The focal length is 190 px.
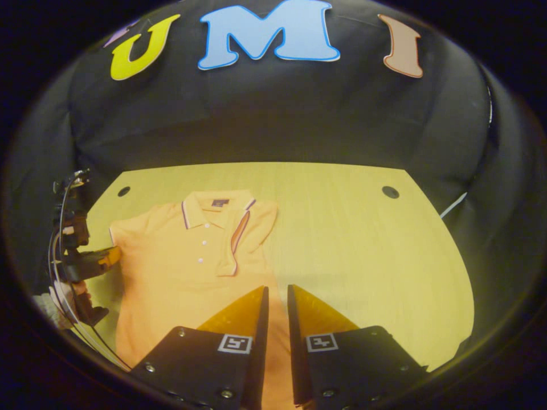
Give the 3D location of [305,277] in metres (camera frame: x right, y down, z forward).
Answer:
(0.055, 0.141, 0.290)

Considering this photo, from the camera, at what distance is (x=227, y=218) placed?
398 millimetres

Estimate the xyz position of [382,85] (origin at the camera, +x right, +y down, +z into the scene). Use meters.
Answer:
(0.306, -0.395, 0.344)

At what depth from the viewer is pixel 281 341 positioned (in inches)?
7.64

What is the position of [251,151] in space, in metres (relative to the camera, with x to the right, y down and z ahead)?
(-0.073, -0.202, 0.578)

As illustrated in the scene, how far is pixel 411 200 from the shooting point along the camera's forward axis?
0.430 meters

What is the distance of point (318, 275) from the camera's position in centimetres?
29.0

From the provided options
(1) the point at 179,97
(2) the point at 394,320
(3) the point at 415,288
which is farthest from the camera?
(1) the point at 179,97

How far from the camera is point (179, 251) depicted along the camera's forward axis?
1.093 feet

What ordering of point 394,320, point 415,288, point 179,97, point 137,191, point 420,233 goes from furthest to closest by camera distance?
point 137,191
point 179,97
point 420,233
point 415,288
point 394,320

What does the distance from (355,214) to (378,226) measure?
0.213 feet

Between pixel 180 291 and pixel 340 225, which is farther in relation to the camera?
pixel 340 225

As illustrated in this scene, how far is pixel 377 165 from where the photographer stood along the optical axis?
566 millimetres

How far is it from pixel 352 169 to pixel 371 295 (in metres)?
0.451

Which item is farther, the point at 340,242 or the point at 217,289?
the point at 340,242

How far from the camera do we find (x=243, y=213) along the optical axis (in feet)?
1.285

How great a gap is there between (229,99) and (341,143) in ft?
1.198

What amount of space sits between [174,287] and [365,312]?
0.334 metres

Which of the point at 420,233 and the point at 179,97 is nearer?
the point at 420,233

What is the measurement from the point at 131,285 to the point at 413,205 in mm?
738

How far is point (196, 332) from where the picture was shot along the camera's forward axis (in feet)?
0.214

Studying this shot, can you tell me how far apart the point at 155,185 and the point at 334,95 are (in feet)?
2.153

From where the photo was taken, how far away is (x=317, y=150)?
55.1 centimetres
